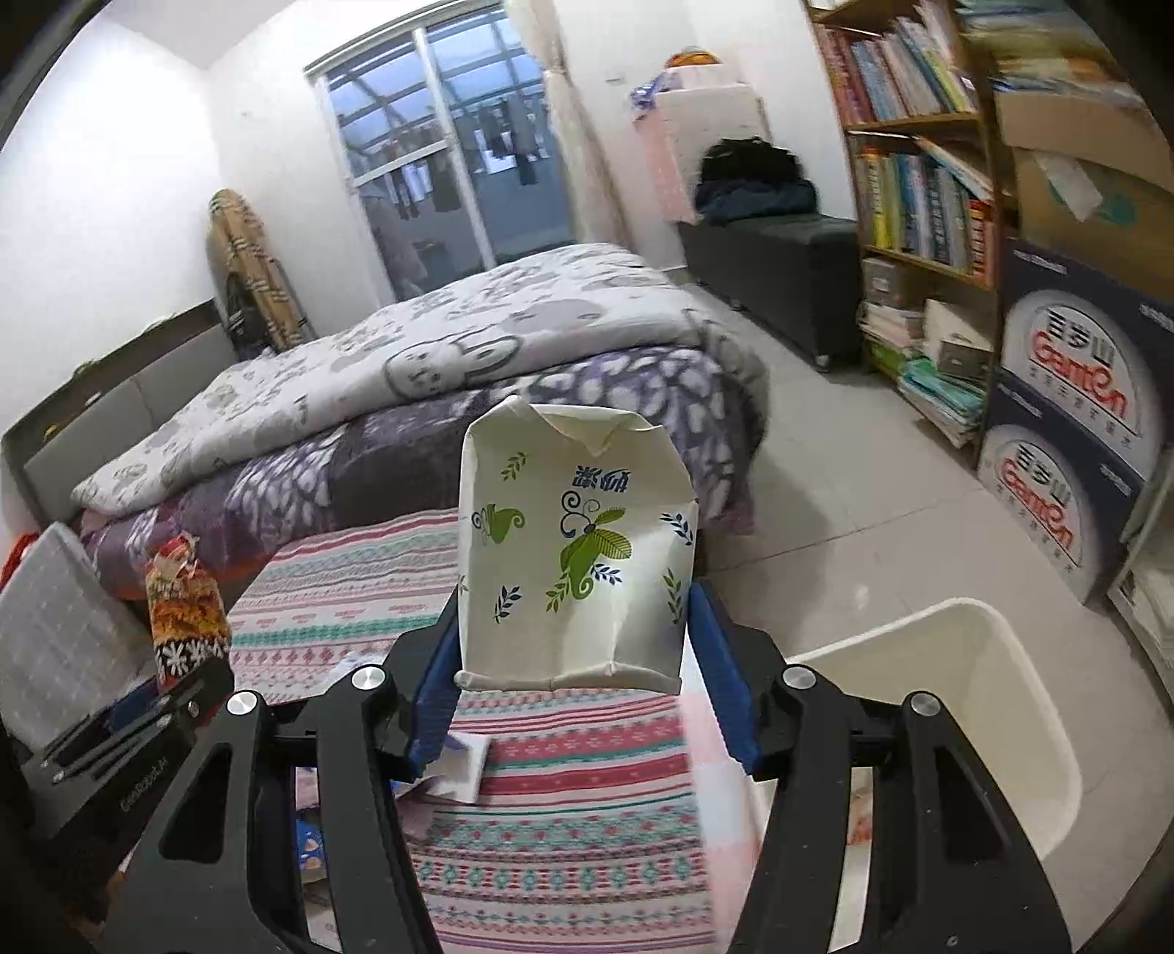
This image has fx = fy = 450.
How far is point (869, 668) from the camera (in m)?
0.266
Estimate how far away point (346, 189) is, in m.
1.964
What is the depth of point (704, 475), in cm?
49.2
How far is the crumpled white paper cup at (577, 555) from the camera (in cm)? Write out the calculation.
True size ≈ 6.3 cm
Endpoints: (575, 687), (580, 405)
Apparent size = √((580 − 575)² + (687 − 405)²) = 282 px
Distance = focal length × true size / apparent size = 450 × 6.3 / 282 = 10.1 cm
